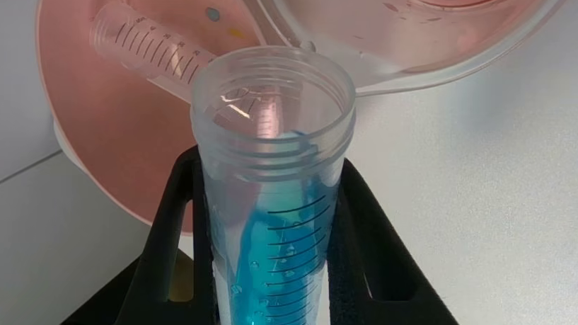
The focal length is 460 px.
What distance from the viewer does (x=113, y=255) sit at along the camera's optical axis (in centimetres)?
71.9

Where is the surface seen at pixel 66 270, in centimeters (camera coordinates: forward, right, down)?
(58.6, -30.5, 14.7)

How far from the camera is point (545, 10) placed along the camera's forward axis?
106mm

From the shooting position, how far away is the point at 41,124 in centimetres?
36.8

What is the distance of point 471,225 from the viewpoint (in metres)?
0.254

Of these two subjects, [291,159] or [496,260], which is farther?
[496,260]

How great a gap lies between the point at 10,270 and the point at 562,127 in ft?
1.653

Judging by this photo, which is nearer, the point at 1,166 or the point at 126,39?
the point at 126,39

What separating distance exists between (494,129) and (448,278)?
0.094m

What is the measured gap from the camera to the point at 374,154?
0.860 ft

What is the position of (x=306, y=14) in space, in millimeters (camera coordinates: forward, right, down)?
(244, 8, -77)

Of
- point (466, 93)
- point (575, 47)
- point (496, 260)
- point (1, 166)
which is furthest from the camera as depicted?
point (1, 166)

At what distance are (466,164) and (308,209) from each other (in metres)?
0.162

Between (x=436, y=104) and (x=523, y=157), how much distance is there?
4.6 cm

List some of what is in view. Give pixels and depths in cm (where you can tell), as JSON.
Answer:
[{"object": "clear beaker", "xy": [315, 4]}, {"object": "pink bowl", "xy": [96, 110], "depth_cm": 26.3}, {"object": "empty clear tube", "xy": [146, 46]}]

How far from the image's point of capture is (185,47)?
23.4 centimetres

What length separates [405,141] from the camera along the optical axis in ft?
0.824

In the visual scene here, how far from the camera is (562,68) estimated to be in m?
0.206
